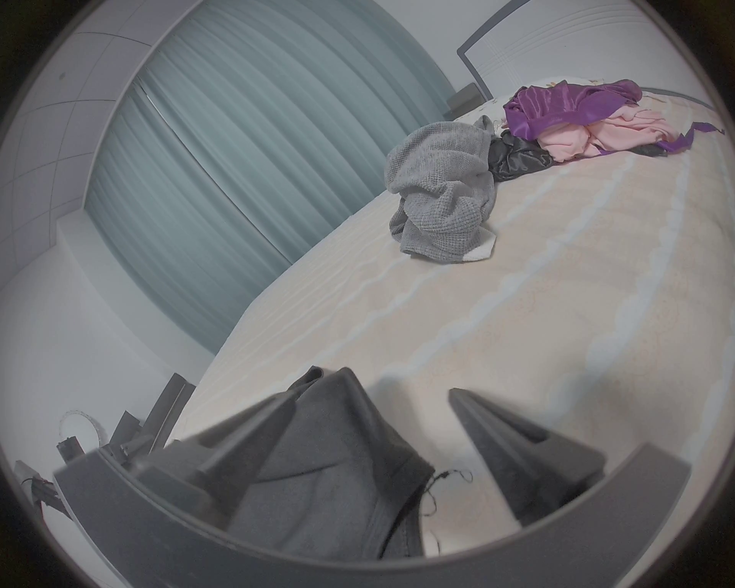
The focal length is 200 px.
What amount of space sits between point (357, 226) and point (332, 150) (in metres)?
0.82

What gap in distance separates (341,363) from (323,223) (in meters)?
1.30

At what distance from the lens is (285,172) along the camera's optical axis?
3.691 ft

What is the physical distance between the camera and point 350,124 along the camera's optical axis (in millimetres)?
1006

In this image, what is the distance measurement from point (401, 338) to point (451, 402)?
0.07 meters

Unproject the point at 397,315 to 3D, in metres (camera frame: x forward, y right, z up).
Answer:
(0.185, 0.029, -0.020)

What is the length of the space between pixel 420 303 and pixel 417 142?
0.23m

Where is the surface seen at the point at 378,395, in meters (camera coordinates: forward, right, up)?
(0.134, 0.008, -0.073)

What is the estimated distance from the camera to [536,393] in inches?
2.82

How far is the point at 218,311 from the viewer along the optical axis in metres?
1.65

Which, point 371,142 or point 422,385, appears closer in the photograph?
point 422,385

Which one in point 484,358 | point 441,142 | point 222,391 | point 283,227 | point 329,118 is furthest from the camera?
point 283,227

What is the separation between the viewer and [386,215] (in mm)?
504

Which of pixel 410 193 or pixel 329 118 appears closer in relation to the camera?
pixel 410 193

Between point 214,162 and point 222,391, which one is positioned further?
point 214,162

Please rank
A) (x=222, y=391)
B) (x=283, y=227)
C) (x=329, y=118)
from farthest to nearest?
(x=283, y=227)
(x=329, y=118)
(x=222, y=391)

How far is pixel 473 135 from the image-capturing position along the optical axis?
0.21m

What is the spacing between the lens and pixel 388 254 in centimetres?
30.0

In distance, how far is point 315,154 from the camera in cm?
108.5

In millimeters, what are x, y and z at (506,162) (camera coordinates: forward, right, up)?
(222, 208, 196)

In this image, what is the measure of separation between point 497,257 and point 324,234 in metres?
1.34

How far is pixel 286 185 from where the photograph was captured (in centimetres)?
116.8

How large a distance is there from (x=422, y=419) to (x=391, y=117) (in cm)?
149.2
